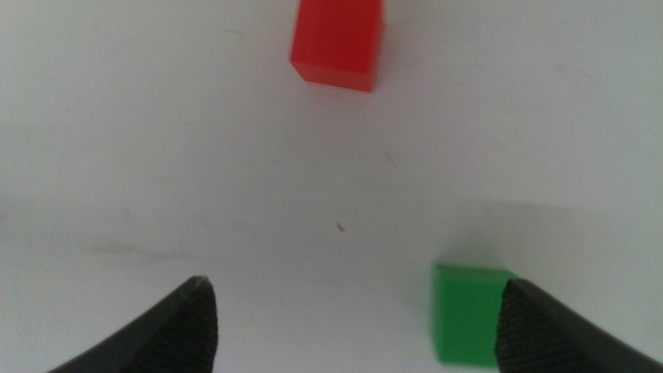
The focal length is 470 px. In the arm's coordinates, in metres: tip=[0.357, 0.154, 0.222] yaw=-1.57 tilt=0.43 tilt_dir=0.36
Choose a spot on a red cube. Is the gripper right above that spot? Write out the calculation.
Red cube: pixel (335, 53)
Spot straight below the gripper: (389, 247)
Error right in the picture ~ -0.028 m
Error up in the picture ~ 0.114 m
Picture right, in the arm's axes = (cos(yaw), sin(yaw)) = (cos(-1.57), sin(-1.57)) = (0.001, -1.000)
Picture up, in the arm's axes = (-sin(yaw), cos(yaw)) = (1.000, 0.001)
Move = error right * picture right + error up * picture up = -0.028 * (0.001, -1.000) + 0.114 * (1.000, 0.001) = (0.114, 0.028) m
Goal = tip + move = (0.357, 0.154) + (0.114, 0.028) = (0.471, 0.182) m
Length of the move = sqrt(0.114**2 + 0.028**2) = 0.117 m
Lined up (within 0.02 m)? 0.117 >= 0.02, so no
